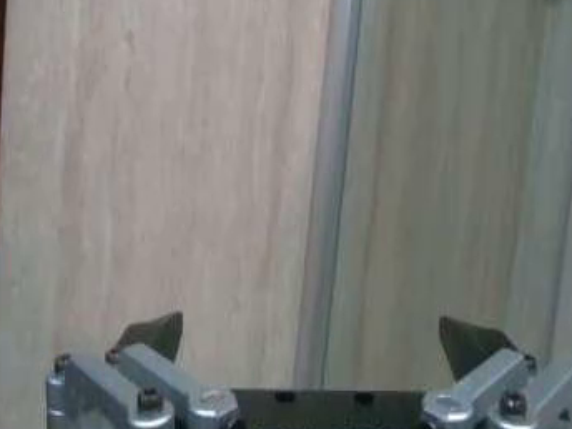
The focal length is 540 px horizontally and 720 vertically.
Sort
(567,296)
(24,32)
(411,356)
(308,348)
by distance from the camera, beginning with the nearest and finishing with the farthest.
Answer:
(24,32) → (567,296) → (411,356) → (308,348)

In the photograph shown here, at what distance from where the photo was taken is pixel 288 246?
2.813 feet

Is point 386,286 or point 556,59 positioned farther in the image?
point 386,286

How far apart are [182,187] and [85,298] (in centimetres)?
15.8

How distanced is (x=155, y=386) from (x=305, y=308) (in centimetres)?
75.2

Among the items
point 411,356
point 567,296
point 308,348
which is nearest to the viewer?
point 567,296

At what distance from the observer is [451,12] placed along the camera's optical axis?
0.738m

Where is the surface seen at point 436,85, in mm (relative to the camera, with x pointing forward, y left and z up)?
(754, -214, 137)

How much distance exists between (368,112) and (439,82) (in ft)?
0.406

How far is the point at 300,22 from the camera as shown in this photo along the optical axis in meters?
0.808

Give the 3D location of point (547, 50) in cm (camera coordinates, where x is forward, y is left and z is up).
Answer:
(65.1, -32.3, 15.1)

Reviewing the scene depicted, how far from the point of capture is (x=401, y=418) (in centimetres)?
13.2

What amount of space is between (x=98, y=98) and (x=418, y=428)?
571 millimetres

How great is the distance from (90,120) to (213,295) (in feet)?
0.850

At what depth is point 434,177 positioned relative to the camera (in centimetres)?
75.7

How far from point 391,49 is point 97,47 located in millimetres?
426

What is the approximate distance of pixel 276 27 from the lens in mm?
780

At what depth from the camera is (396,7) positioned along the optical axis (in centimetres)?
79.9

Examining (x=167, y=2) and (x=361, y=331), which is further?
(x=361, y=331)

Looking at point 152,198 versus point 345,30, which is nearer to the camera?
point 152,198

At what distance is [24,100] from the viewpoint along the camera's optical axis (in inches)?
22.47

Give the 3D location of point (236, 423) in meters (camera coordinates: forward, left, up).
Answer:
(0.126, 0.011, -0.035)

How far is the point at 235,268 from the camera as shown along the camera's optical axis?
793 millimetres
